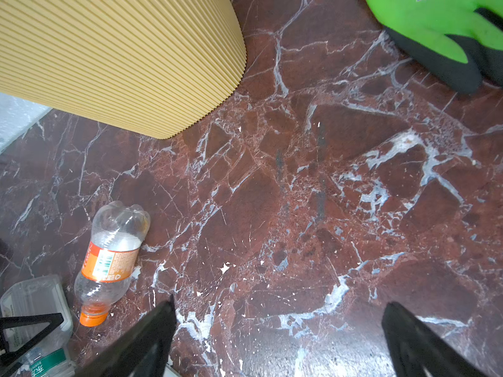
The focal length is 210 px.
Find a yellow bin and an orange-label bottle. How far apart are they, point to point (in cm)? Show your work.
Yellow bin: pixel (136, 64), depth ≈ 19.0 cm
Orange-label bottle: pixel (109, 266), depth ≈ 27.1 cm
Offset in the image plane ≈ 21.5 cm
Depth offset = 27.1 - 19.0 = 8.1 cm
Straight-line distance = √(offset in the image plane² + depth offset²) = √(21.5² + 8.1²) = 23.0 cm
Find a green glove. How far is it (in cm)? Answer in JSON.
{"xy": [467, 38], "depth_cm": 17.7}
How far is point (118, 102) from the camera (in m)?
0.22
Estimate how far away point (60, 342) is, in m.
0.34
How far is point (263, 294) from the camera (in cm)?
24.0
